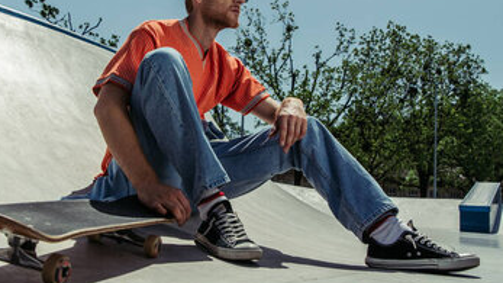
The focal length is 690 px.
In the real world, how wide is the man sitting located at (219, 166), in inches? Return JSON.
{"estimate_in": 18.1}
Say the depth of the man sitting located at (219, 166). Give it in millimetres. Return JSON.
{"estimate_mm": 1893}
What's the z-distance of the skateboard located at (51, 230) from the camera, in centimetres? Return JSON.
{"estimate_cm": 149.0}
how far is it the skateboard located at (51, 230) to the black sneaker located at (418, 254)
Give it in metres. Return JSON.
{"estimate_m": 1.070}
